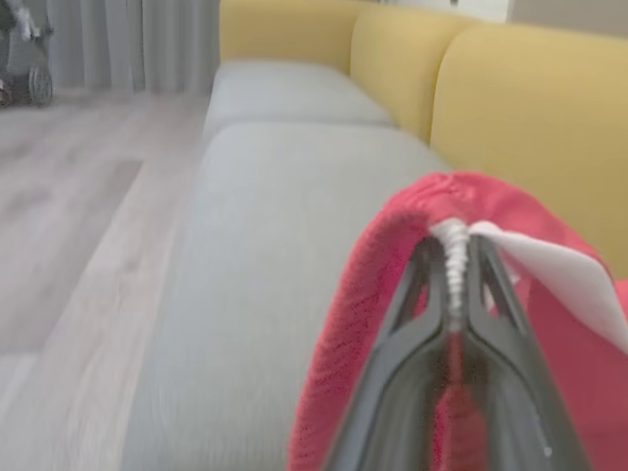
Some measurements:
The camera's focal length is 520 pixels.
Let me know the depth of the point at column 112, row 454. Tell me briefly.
I'd estimate 0.91 m.
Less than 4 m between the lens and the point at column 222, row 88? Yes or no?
yes
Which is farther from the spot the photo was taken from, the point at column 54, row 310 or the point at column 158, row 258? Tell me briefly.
The point at column 158, row 258 is farther.
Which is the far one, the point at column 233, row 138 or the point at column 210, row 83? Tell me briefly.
The farther one is the point at column 210, row 83.
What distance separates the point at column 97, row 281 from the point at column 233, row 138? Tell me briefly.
0.47 m
